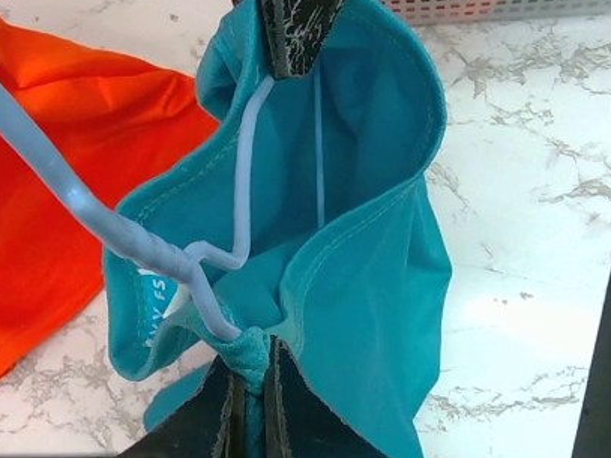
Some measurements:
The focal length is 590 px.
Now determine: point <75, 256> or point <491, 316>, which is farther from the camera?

point <75, 256>

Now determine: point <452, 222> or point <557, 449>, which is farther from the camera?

point <452, 222>

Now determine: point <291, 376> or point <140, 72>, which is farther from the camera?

point <140, 72>

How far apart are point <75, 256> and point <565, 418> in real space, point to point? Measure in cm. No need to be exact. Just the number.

38

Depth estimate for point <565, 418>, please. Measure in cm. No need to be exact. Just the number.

37

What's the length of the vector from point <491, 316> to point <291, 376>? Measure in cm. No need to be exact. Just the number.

32

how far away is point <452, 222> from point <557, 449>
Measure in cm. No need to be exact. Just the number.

16

